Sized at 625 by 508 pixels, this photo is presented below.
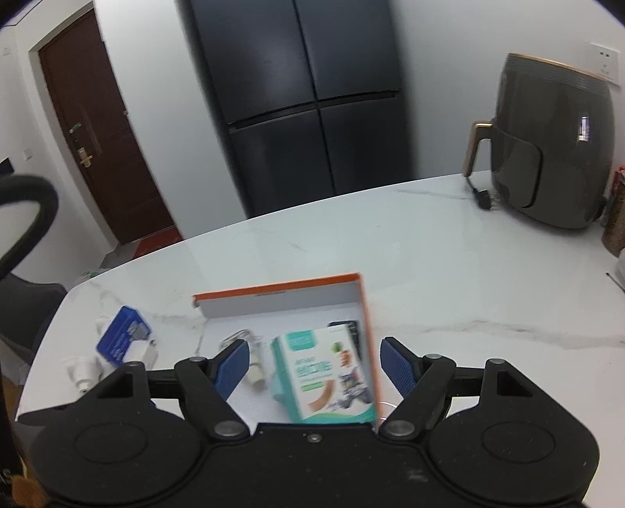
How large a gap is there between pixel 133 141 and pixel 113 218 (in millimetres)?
733

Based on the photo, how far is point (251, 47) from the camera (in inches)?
35.27

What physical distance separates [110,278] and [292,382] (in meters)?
0.572

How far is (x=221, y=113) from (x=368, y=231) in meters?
1.018

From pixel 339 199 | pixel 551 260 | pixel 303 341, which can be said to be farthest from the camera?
pixel 339 199

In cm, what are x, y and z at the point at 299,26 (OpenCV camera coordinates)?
(-6.1, -100.9, 86.8)

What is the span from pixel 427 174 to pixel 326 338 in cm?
129.5

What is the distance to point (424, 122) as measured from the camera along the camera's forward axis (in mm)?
1124

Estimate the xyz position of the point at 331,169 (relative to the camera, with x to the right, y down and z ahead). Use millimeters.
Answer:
(81, -496, 1322)

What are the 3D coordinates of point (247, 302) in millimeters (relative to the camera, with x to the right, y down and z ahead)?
(-89, 38, 381)

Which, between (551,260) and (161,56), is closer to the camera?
(551,260)

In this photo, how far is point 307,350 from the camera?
249 mm

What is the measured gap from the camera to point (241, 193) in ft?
4.327

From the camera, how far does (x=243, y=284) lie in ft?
1.483

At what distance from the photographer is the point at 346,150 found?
1.269 meters

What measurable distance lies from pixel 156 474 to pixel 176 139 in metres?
1.321

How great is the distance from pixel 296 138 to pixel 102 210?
1.941m

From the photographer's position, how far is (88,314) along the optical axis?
0.481m

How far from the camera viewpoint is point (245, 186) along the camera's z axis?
133.8cm

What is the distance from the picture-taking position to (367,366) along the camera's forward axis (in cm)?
28.5

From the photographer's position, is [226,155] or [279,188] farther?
[279,188]

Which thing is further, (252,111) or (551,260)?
(252,111)

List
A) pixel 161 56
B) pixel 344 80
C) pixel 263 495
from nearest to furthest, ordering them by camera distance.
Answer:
pixel 263 495 < pixel 161 56 < pixel 344 80
